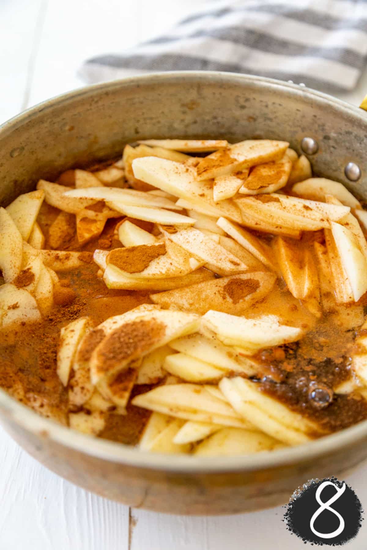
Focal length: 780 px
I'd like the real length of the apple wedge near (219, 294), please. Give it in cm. Around 7.0cm long.
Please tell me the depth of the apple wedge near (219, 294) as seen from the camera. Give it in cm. 45.6cm, roughly.
